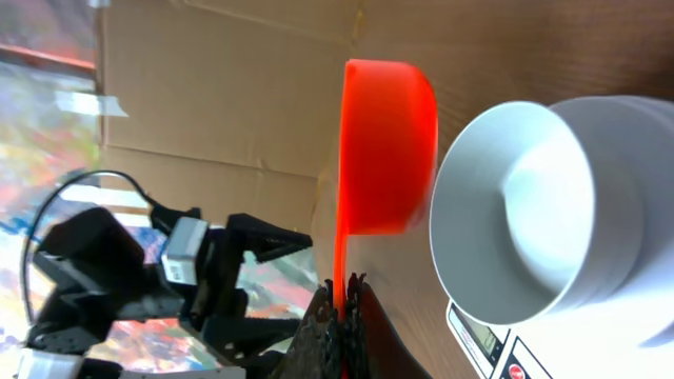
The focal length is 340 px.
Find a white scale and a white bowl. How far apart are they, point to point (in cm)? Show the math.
White scale: at (605, 341), depth: about 16.6 cm
White bowl: at (537, 214), depth: about 20.8 cm
Difference across the image: about 6.0 cm
Depth difference = 20.8 - 16.6 = 4.2 cm
Distance = sqrt(difference across the image^2 + depth difference^2) = sqrt(6.0^2 + 4.2^2) = 7.3 cm
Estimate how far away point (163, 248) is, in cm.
26.6
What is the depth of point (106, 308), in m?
0.336
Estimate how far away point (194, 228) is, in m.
0.276
